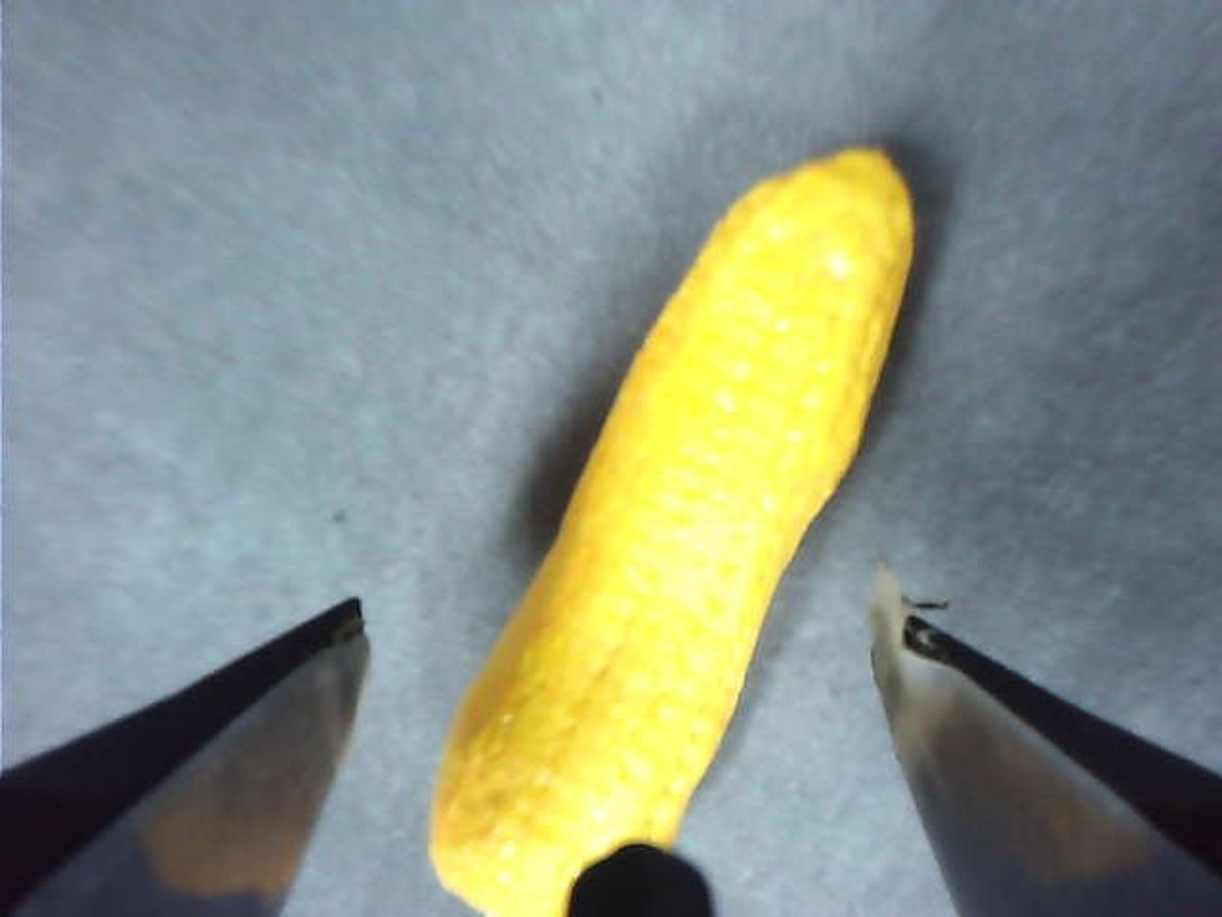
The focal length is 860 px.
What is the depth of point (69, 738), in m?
0.17
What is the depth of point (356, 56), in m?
0.15
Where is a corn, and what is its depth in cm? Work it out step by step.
Position in the image: (592, 721)
Opposite edges: (579, 483), (778, 578)
Span in the image = √((778 - 579)² + (578 - 483)²) = 221 px
Actual span ≈ 3.4 cm
Distance from the camera = focal length × actual span / span in the image = 860 × 3.4 / 221 = 13.2 cm
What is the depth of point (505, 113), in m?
0.15
